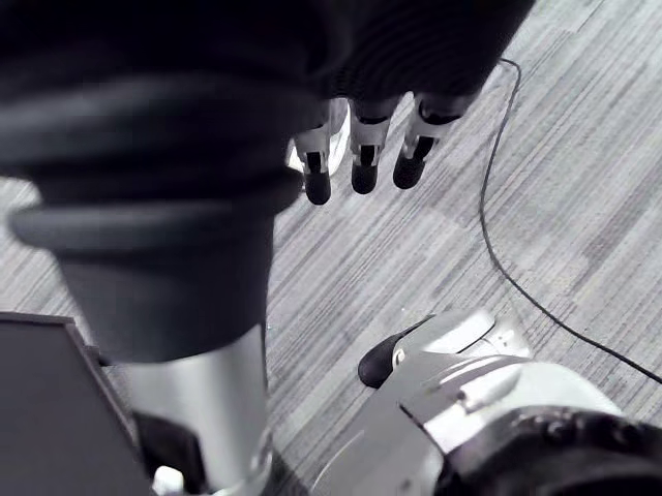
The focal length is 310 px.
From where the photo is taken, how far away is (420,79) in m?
0.077

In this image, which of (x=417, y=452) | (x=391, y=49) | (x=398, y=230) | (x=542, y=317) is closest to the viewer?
(x=391, y=49)

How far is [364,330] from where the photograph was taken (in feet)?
2.001

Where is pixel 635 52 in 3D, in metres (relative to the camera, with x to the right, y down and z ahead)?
(0.602, -0.397, 0.581)

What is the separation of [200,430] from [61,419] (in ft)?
1.408

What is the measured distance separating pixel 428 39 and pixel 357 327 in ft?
1.913

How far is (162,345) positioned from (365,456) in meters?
0.091

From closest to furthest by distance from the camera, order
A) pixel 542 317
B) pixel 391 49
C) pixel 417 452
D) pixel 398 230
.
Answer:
pixel 391 49
pixel 417 452
pixel 542 317
pixel 398 230

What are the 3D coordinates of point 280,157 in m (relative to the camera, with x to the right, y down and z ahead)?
(-0.008, -0.020, 0.061)

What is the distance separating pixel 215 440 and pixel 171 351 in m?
0.022

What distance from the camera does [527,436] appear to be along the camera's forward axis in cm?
8.3

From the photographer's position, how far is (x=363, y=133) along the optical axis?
14.0cm

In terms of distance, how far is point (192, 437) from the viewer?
65 millimetres

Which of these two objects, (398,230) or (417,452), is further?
(398,230)

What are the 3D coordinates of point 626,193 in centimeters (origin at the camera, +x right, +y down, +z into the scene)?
(52.2, -11.2, 53.2)

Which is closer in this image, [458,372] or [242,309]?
[242,309]

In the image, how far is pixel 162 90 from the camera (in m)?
0.041

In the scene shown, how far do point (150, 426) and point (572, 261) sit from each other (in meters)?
0.661

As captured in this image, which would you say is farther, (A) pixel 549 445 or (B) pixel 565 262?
(B) pixel 565 262

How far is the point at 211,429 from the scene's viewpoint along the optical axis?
0.065 m

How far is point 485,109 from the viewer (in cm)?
65.0

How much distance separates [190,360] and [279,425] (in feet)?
2.068

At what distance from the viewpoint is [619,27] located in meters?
0.601
